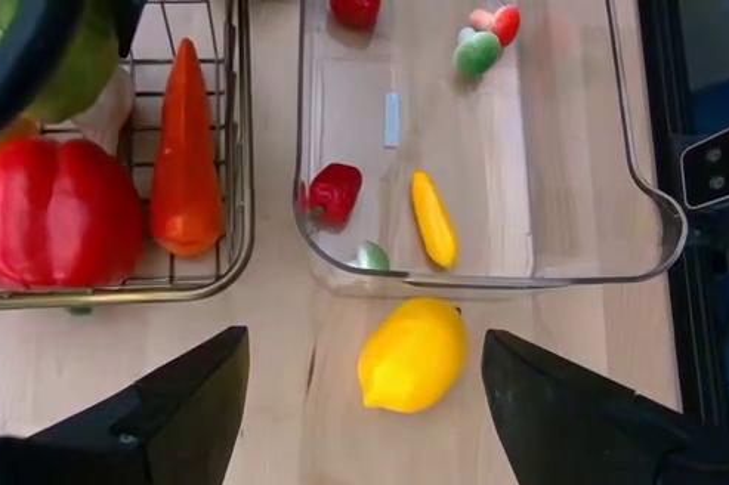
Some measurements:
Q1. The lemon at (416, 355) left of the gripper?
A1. no

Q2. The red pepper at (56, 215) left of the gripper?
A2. yes

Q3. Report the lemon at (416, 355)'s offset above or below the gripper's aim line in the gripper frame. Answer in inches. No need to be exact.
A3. down 3in

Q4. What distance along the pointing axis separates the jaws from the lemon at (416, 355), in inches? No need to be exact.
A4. 5in

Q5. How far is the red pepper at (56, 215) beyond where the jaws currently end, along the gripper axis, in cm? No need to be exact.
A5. 13cm

